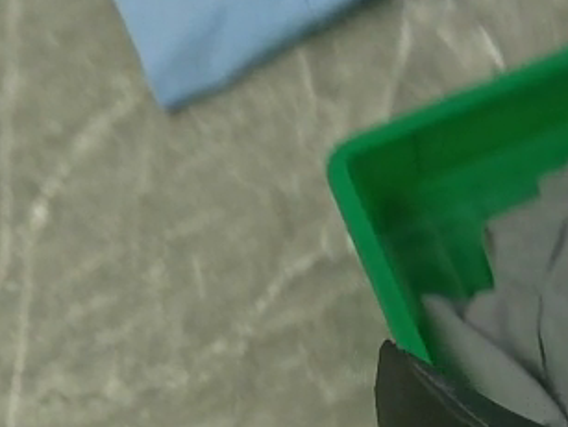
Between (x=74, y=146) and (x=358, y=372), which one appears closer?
(x=358, y=372)

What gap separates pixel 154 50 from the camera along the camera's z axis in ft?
1.618

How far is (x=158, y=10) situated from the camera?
19.86 inches

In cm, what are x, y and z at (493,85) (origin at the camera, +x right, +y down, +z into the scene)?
(10.3, -6.3, 38.6)

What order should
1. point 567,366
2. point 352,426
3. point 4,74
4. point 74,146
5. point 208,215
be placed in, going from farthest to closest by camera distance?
point 4,74 > point 74,146 > point 208,215 > point 352,426 > point 567,366

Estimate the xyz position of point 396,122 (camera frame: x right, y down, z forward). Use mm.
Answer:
(57, -46, 389)

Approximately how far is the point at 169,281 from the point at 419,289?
0.151 metres

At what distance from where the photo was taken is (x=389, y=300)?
35.4 centimetres

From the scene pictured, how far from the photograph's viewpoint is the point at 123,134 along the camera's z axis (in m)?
0.502

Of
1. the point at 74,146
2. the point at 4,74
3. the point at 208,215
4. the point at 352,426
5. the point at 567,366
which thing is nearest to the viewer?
the point at 567,366

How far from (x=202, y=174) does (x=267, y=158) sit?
44 mm

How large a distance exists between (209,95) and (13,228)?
0.165 m

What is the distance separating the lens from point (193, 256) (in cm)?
45.4

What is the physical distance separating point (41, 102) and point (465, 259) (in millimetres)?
321

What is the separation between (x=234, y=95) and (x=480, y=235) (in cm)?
18.5

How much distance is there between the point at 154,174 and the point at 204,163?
35 millimetres

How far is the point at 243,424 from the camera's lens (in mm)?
407

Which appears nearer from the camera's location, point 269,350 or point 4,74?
point 269,350

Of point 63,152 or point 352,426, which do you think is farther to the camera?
point 63,152

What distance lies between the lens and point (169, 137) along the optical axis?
492 millimetres

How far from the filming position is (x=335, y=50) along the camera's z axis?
0.489 metres

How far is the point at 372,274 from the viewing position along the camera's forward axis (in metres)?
0.361

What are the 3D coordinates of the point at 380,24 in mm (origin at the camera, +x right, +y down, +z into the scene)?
(60, -120, 490)
